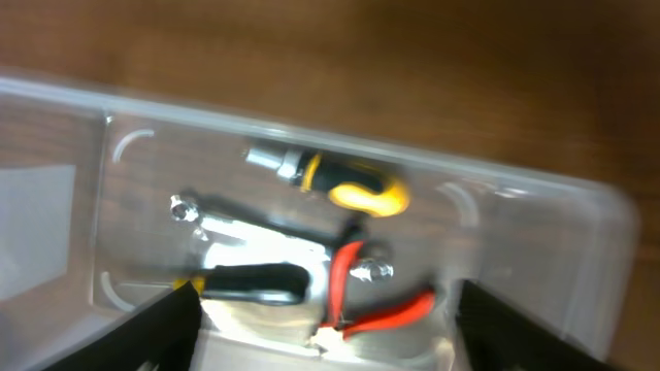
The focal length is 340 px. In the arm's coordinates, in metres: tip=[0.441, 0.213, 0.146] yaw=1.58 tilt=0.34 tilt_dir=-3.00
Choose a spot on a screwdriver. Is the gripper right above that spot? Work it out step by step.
Screwdriver: at (363, 189)
Where the gripper would land: (337, 213)
Error right in the image ≈ 0.017 m
Error up in the image ≈ 0.021 m
Image right, in the arm's axes = (cos(yaw), sin(yaw)) = (cos(1.58), sin(1.58)) = (-0.009, 1.000)
Image up, in the arm's axes = (-sin(yaw), cos(yaw)) = (-1.000, -0.009)
Move = error right × image right + error up × image up = 0.017 × (-0.009, 1.000) + 0.021 × (-1.000, -0.009) = (-0.021, 0.017) m
New position = tip + move = (0.441, 0.213) + (-0.021, 0.017) = (0.420, 0.230) m
Distance to move = √((-0.021)² + 0.017²) = 0.027 m
Lined up (within 0.02 m)? 0.027 ≥ 0.02, so no
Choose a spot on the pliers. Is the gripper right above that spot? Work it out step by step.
Pliers: at (399, 315)
Where the gripper would land: (337, 213)
Error right in the image ≈ 0.048 m
Error up in the image ≈ -0.078 m
Image right, in the arm's axes = (cos(yaw), sin(yaw)) = (cos(1.58), sin(1.58)) = (-0.009, 1.000)
Image up, in the arm's axes = (-sin(yaw), cos(yaw)) = (-1.000, -0.009)
Move = error right × image right + error up × image up = 0.048 × (-0.009, 1.000) + (-0.078) × (-1.000, -0.009) = (0.078, 0.049) m
New position = tip + move = (0.441, 0.213) + (0.078, 0.049) = (0.519, 0.262) m
Distance to move = √(0.078² + 0.049²) = 0.092 m
Lined up (within 0.02 m)? 0.092 ≥ 0.02, so no
